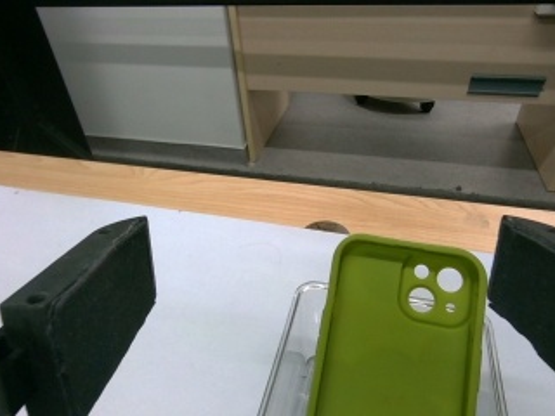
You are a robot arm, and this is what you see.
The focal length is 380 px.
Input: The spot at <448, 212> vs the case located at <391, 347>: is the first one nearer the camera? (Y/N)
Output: N
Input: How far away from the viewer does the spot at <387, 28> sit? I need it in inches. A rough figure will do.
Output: About 46 in
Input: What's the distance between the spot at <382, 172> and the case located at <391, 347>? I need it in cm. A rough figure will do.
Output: About 138 cm
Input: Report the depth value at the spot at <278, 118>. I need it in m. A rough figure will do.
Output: About 1.90 m
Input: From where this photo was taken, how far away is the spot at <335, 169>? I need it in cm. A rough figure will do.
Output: About 155 cm
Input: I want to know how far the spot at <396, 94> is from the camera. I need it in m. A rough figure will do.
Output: About 1.29 m
